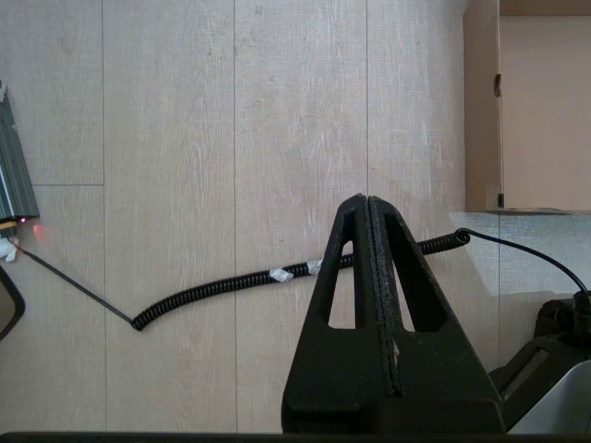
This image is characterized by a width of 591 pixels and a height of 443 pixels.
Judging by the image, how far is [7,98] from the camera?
0.653m

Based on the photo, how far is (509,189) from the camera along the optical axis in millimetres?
587

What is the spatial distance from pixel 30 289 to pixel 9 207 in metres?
0.137

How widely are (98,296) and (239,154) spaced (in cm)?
31.1

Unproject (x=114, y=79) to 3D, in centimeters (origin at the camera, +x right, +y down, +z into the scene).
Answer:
(-27.9, -22.0, 64.3)

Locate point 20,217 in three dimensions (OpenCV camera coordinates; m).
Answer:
(-0.405, -0.005, 0.624)

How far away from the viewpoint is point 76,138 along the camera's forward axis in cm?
64.7

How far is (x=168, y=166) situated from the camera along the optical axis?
25.07 inches

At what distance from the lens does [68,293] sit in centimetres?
64.9

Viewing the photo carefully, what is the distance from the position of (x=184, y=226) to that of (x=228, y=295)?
127 mm

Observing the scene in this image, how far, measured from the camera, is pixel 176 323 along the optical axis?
632mm

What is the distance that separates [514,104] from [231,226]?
475mm

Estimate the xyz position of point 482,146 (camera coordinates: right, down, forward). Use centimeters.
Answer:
(25.8, -10.4, 53.2)

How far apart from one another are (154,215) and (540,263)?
1.977 ft

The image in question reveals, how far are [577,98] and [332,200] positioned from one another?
1.354 feet

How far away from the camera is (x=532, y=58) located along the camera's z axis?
0.586 metres

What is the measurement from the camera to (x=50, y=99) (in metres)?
0.650

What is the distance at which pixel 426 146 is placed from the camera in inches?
23.86
